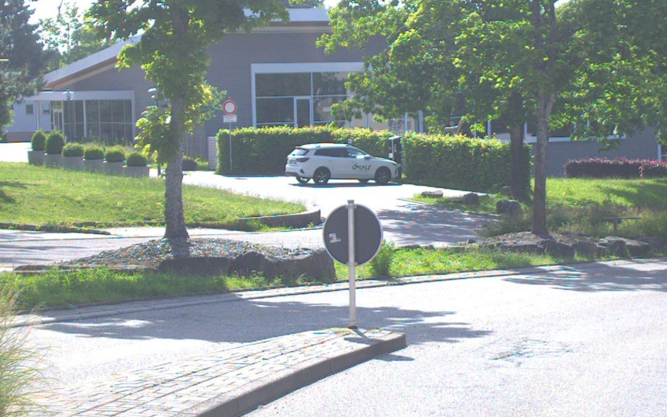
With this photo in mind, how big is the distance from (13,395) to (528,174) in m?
54.9

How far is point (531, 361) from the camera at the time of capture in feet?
56.2

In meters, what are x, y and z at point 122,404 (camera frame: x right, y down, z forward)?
(-1.31, 1.21, 11.50)

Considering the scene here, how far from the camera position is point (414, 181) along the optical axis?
240 feet

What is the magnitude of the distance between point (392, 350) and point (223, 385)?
431 cm

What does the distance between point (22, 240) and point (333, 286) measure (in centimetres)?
1449

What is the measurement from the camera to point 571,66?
41902mm

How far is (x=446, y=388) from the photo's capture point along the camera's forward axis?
14271 mm

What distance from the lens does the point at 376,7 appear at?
198 ft

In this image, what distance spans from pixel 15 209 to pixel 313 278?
68.7 ft

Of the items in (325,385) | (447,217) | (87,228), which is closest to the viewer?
(325,385)

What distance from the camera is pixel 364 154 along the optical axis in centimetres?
7225

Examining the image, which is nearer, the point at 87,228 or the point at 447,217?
the point at 87,228

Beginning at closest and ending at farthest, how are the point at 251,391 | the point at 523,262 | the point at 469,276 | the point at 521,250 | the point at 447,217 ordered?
the point at 251,391 < the point at 469,276 < the point at 523,262 < the point at 521,250 < the point at 447,217

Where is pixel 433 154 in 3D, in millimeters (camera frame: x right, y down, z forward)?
(4002, -2150, 73866)

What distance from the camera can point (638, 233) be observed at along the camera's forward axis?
44938 millimetres

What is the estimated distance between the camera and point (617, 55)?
41303 millimetres

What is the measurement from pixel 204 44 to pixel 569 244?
13929 millimetres

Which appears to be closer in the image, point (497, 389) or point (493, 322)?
point (497, 389)

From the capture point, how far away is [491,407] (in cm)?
1306

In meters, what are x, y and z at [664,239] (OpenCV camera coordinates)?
(7.96, 0.73, 44.33)

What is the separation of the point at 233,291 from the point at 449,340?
7.50 metres

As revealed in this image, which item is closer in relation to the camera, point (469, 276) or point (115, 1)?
point (115, 1)
